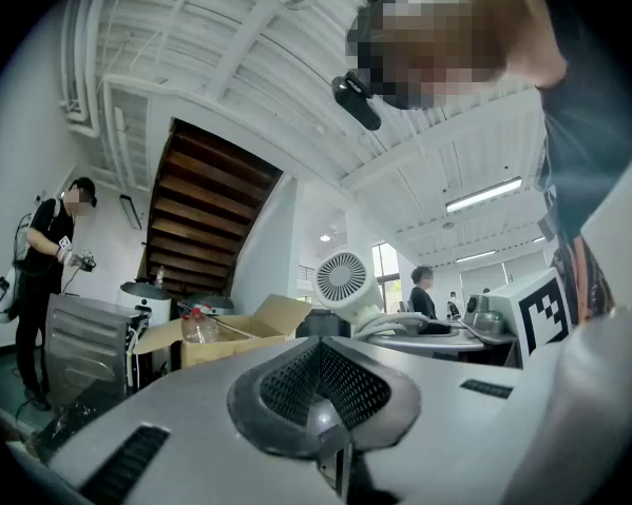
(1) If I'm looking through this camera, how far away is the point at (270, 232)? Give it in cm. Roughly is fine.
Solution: 183
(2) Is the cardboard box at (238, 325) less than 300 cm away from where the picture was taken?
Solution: yes
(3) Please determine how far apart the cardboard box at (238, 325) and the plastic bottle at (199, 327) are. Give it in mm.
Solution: 367
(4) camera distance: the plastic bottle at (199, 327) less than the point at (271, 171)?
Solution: yes
